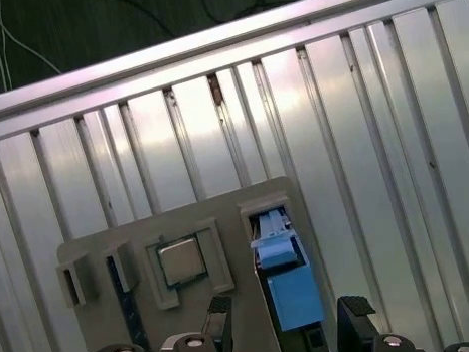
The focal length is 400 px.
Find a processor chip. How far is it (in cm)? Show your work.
Location: (183, 261)
Edges: (175, 242), (188, 281)
Size in pixels = √((188 - 175)² + (281 - 242)²) = 41 px
Physical size ≈ 3.3 cm
Distance = focal length × physical size / size in pixels = 400 × 3.3 / 41 = 32.2 cm
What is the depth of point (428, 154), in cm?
34.9
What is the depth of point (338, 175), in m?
0.35
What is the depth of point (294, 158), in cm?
34.5
